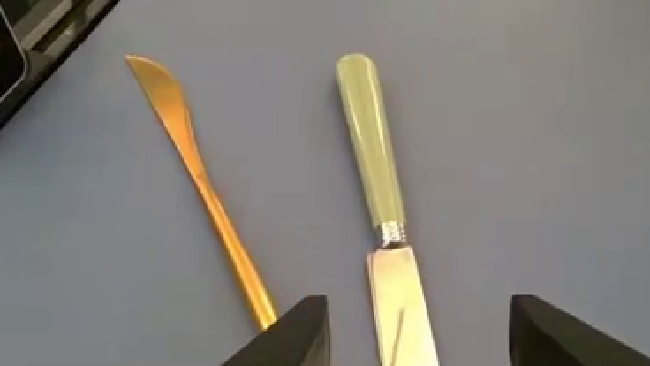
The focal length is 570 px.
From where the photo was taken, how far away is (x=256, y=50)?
0.969 feet

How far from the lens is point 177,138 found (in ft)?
0.824

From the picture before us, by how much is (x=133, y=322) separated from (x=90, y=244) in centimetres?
3.7

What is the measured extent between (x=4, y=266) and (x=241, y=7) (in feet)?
0.582

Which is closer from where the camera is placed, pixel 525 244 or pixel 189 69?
pixel 525 244

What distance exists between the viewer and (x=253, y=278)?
20.9 cm

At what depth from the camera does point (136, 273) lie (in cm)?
21.0

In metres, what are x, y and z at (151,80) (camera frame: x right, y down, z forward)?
(-0.079, -0.047, 0.273)

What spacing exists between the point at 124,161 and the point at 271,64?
88 mm

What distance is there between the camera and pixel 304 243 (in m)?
0.224

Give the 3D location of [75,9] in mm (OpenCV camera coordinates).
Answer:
(-123, -85, 298)

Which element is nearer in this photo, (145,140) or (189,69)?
(145,140)

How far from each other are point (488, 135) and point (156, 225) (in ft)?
0.508

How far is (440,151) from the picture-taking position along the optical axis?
26.1 cm

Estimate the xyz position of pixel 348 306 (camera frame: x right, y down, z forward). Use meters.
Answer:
(0.009, 0.045, 0.208)

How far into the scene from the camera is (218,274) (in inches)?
8.35

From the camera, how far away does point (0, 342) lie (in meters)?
0.190

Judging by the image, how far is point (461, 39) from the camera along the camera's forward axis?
316 millimetres

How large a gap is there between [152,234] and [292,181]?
6.0 cm

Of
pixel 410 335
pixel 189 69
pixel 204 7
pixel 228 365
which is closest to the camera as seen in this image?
pixel 228 365

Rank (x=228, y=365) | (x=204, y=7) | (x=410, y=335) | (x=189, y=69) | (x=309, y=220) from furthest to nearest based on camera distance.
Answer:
(x=204, y=7) → (x=189, y=69) → (x=309, y=220) → (x=410, y=335) → (x=228, y=365)

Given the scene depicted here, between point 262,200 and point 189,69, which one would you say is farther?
point 189,69

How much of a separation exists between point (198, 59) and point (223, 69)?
14 millimetres
